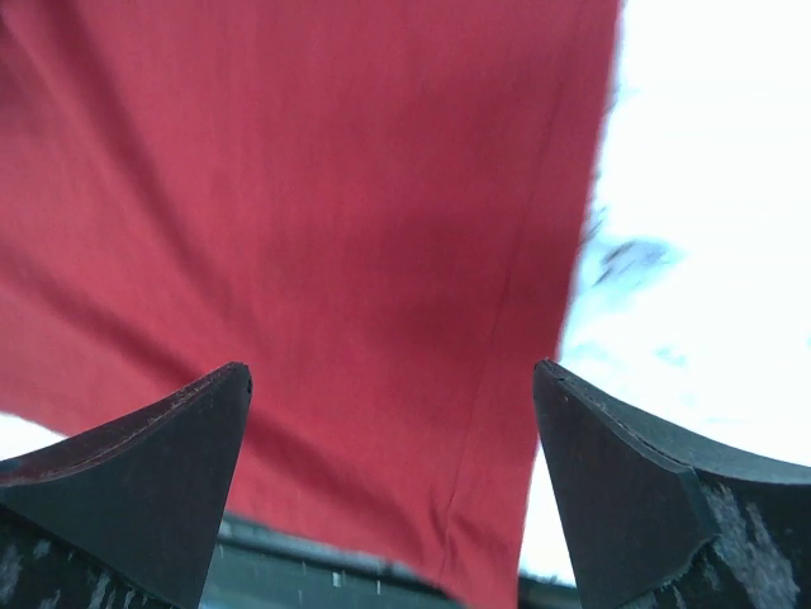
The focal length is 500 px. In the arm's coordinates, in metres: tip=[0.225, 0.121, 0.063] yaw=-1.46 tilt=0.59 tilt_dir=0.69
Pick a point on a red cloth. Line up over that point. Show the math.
Red cloth: at (327, 196)
Spot straight below the gripper: (435, 313)
Error right in the picture ≈ -0.042 m
Error up in the picture ≈ 0.043 m
Picture right, in the arm's axes = (cos(yaw), sin(yaw)) = (cos(-1.46), sin(-1.46)) = (0.111, -0.994)
Picture up, in the arm's axes = (-sin(yaw), cos(yaw)) = (0.994, 0.111)
Move = error right × picture right + error up × picture up = -0.042 × (0.111, -0.994) + 0.043 × (0.994, 0.111) = (0.038, 0.047) m
Goal = tip + move = (0.225, 0.121) + (0.038, 0.047) = (0.263, 0.168) m
Length of the move = √(0.038² + 0.047²) = 0.060 m
Already lined up (within 0.02 m)? 0.060 ≥ 0.02, so no
